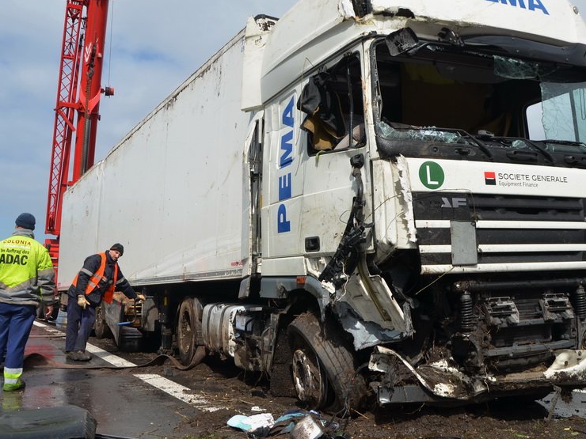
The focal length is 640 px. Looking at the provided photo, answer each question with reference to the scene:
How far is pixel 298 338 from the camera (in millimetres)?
5138

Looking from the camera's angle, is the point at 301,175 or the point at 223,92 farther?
the point at 223,92

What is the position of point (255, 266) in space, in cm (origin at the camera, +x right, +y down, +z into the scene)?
(-36, 45, 606)

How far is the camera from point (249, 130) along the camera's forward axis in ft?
20.6

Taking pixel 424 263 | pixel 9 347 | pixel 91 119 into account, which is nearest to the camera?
pixel 424 263

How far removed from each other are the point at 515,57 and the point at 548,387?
2.42 metres

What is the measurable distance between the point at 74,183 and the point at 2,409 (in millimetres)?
12238

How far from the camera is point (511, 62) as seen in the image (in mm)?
4865

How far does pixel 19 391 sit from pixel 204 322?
2.13m

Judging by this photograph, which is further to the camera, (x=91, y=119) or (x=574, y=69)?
(x=91, y=119)

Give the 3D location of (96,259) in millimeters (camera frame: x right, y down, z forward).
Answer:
(-2803, 575, 9003)

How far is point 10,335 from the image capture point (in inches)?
253

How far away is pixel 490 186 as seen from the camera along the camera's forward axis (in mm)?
4328

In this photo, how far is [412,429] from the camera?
4.48m

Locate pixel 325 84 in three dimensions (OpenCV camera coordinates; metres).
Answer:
(0.24, -1.01, 4.74)

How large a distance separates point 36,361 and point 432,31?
6.32 meters

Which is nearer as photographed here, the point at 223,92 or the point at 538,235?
the point at 538,235

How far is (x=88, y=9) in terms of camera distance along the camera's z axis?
61.5 feet

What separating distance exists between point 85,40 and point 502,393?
17459 mm

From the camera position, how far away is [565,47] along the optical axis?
5.03 metres

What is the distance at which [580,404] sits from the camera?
579 centimetres

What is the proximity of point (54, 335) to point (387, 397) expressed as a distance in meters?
10.7

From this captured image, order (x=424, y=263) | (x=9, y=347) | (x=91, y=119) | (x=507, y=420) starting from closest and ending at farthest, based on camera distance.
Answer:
(x=424, y=263) → (x=507, y=420) → (x=9, y=347) → (x=91, y=119)
